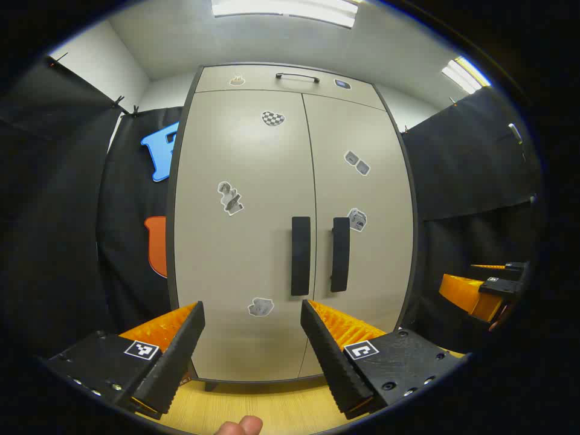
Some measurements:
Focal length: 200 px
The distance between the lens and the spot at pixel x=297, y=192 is 33 centimeters.
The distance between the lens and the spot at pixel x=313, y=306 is 14 centimeters.
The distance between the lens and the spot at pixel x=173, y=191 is 28 centimeters.
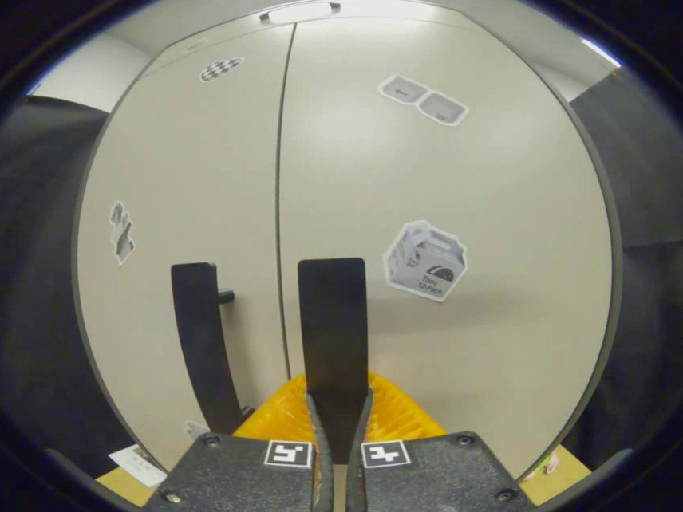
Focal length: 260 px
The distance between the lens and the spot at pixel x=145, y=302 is 15 centimeters.
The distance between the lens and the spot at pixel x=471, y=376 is 13 centimeters.
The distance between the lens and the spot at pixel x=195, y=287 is 11 centimeters.
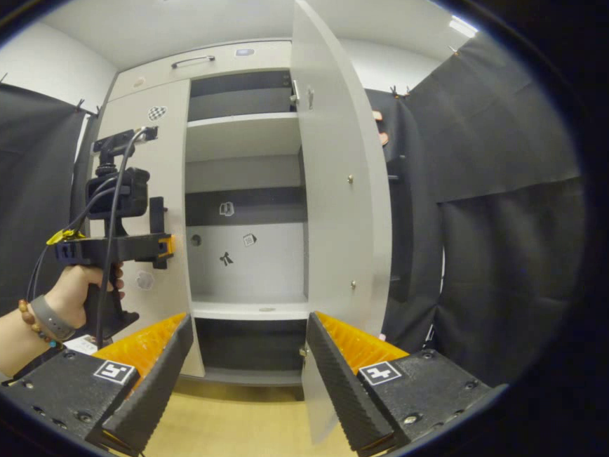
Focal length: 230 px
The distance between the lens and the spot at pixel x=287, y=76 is 43 centimeters.
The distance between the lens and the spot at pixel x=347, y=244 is 20 centimeters.
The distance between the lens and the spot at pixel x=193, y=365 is 40 centimeters.
